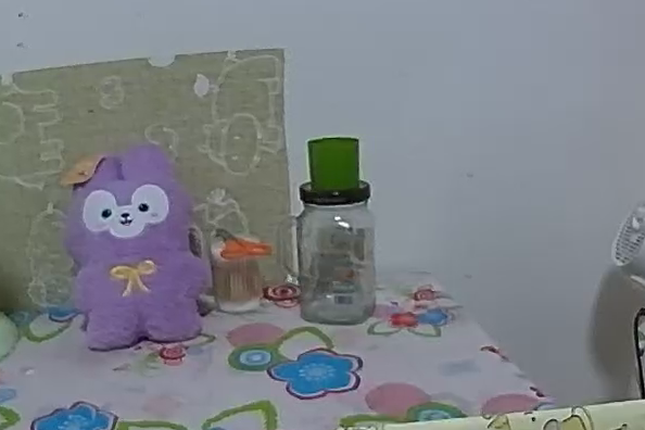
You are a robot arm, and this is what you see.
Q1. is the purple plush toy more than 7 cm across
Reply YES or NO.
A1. YES

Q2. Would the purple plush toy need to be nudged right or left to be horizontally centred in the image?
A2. Right

